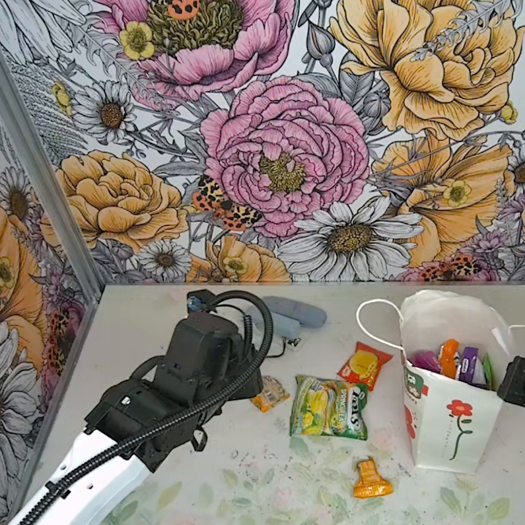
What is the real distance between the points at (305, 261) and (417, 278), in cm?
29.5
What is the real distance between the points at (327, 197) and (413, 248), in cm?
25.1
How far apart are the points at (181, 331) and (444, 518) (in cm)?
60.9
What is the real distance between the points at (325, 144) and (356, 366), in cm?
45.6
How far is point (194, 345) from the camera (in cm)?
50.5
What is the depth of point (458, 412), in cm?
79.0
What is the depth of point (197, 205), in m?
1.083
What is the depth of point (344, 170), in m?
1.029
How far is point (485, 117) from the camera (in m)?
0.957
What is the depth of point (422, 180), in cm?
105.5
